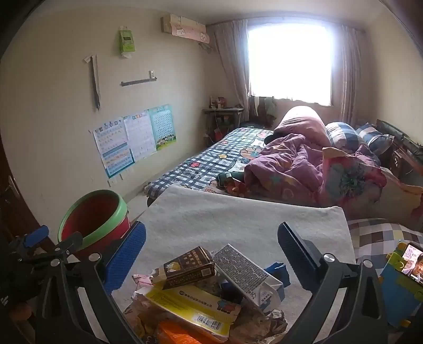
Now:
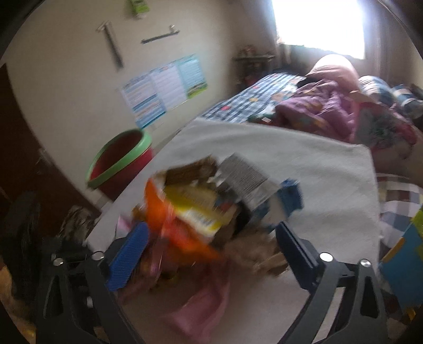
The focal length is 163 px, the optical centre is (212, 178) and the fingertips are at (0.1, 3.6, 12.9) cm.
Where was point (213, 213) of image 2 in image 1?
[219, 313]
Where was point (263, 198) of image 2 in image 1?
[266, 295]
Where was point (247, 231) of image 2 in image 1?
[246, 317]
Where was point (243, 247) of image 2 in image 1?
[245, 332]
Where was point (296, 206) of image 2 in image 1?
[286, 284]
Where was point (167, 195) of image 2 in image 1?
[168, 299]
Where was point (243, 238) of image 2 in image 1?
[244, 323]
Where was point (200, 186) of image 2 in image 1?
[199, 284]
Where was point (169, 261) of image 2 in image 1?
out of view
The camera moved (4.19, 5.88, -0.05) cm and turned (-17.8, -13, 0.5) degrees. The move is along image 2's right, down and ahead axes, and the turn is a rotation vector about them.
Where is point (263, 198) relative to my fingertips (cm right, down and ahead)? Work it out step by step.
In image 1: (266, 295)
Lens distortion: too large to triangulate
Depth ≈ 14.6 cm
Right of the camera ≈ 4.8 cm
Down from the camera ≈ 1.8 cm
From the fingertips = (right, down, depth) - fingertips = (4.8, 1.8, 14.6) - (0.1, 3.6, 12.9) = (4.7, -1.8, 1.7) cm
Between the fingers? no
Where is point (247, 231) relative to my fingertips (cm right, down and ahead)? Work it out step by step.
In image 1: (246, 317)
Lens distortion: too large to triangulate
Depth ≈ 17.0 cm
Right of the camera ≈ 3.9 cm
Down from the camera ≈ 5.9 cm
From the fingertips = (right, down, depth) - fingertips = (3.9, 5.9, 17.0) - (0.1, 3.6, 12.9) = (3.8, 2.3, 4.1) cm
Between the fingers? no
